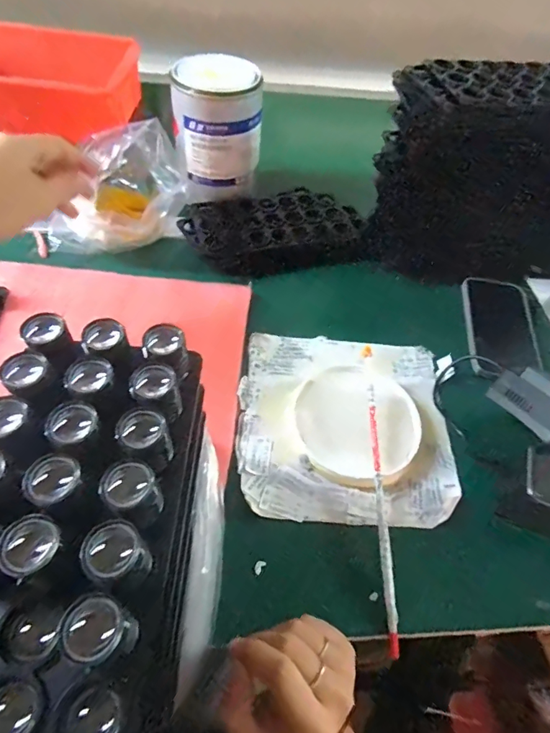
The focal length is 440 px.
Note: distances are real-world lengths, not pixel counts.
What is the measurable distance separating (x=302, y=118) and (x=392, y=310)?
523 mm

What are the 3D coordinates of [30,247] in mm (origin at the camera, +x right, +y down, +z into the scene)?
(-296, -145, 530)

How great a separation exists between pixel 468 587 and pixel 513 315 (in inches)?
12.07

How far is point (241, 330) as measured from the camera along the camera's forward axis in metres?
0.476

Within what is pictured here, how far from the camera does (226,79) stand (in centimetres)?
50.7

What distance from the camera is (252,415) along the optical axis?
41.5 cm

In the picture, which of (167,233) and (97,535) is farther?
(167,233)

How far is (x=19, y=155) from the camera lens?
305mm

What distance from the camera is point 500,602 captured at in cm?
38.1

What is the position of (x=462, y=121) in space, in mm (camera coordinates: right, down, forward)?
(194, -253, 453)

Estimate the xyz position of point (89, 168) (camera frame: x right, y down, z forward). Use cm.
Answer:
(-15.0, -15.9, 35.3)

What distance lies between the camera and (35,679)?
0.172m

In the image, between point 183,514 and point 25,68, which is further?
point 25,68

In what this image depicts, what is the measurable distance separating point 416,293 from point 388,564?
0.318 metres

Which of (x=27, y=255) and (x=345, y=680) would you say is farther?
(x=27, y=255)

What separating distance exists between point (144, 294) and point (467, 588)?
421mm

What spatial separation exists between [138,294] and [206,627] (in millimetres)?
314

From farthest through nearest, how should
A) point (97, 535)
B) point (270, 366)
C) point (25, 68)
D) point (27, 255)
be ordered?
1. point (25, 68)
2. point (27, 255)
3. point (270, 366)
4. point (97, 535)

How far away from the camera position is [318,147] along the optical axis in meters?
0.861

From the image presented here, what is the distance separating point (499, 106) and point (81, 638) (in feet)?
1.801

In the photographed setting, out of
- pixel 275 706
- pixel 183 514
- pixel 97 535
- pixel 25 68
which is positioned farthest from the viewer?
pixel 25 68

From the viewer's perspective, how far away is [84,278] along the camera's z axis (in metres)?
0.468

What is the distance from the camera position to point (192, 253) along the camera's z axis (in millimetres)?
525
